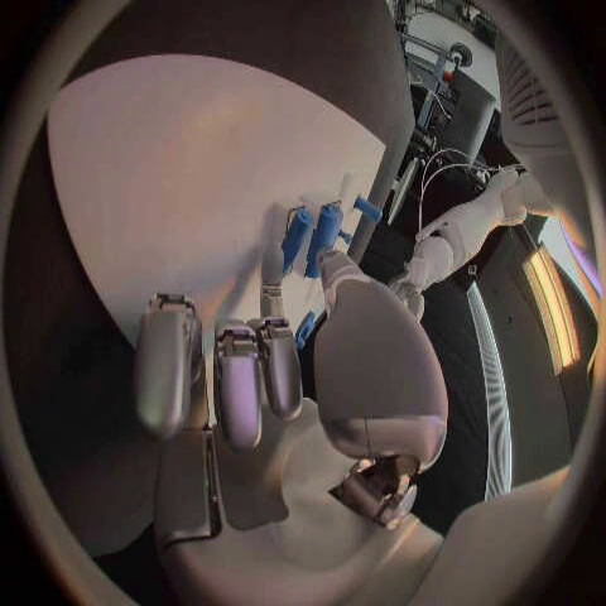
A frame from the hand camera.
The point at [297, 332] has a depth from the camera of 13.6 inches.
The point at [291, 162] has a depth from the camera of 4.1 inches.
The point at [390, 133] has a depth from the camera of 9.4 inches.
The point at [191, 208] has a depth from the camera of 2.7 inches.
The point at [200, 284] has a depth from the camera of 3.8 inches.
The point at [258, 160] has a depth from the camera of 3.3 inches.
